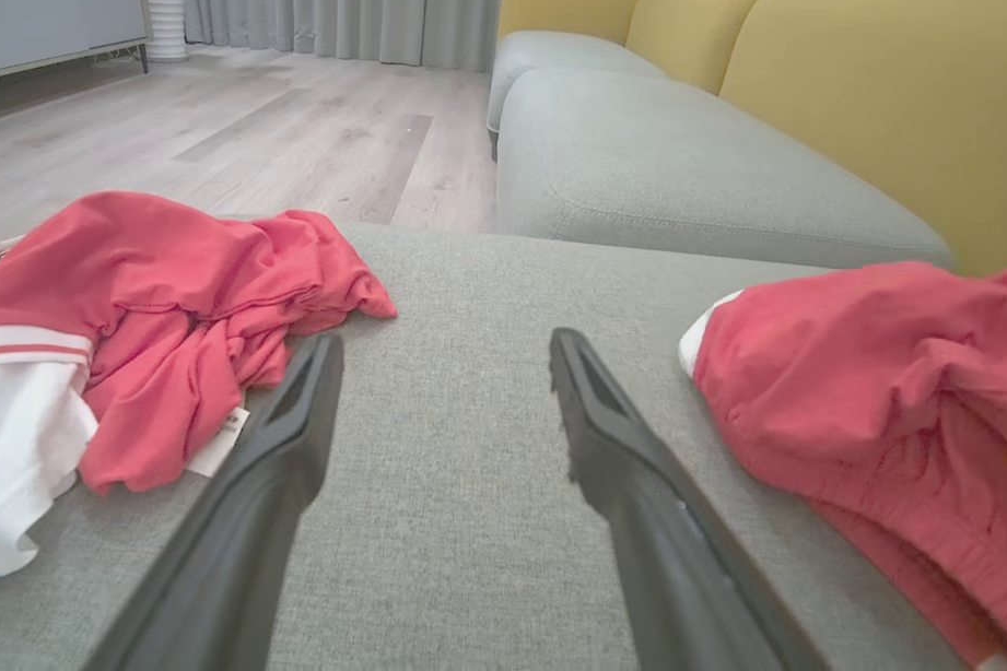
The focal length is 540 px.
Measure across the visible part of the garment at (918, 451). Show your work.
True size ~ 13.3 cm
Endpoints: (918, 265), (918, 607)
Size in pixels = 607 - 265 = 342 px
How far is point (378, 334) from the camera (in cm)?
31.7
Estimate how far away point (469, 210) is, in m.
1.492
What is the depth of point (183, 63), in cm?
295.6
